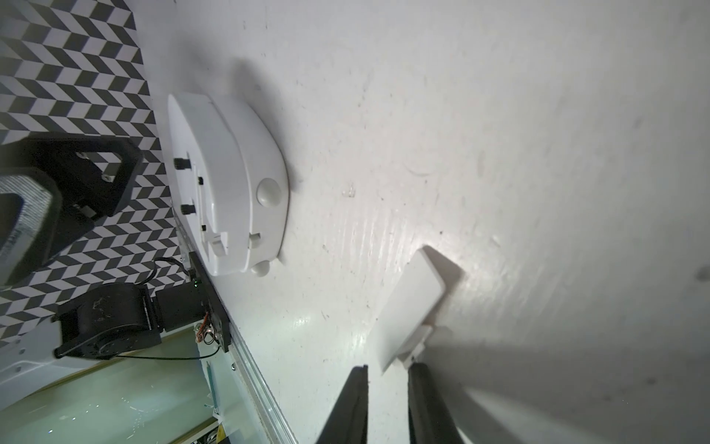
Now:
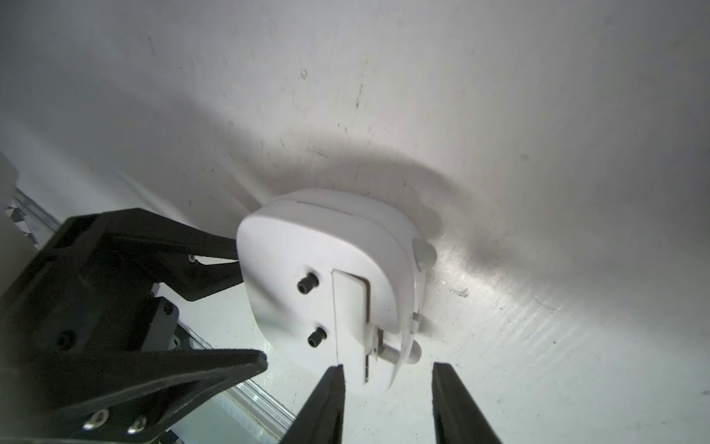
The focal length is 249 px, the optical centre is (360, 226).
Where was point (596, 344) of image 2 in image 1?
[499, 215]
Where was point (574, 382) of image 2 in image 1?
[496, 309]
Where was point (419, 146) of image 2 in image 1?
[291, 28]
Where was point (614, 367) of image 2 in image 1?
[539, 257]
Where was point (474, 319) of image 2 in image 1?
[368, 227]
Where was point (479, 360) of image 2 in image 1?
[386, 296]
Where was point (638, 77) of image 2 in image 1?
out of view
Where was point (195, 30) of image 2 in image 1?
[197, 29]
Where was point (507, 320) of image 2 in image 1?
[396, 215]
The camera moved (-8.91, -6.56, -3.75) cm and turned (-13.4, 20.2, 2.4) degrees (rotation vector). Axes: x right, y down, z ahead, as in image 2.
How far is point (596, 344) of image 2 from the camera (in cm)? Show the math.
Match in image 1: (499, 215)
Lens distortion: small, but non-square pixels can throw off triangulation
Estimated depth ≈ 10.5 cm
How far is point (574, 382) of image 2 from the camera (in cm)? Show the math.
Match in image 1: (496, 309)
Lens distortion: small, but non-square pixels can throw off triangulation
Estimated depth ≈ 11.6 cm
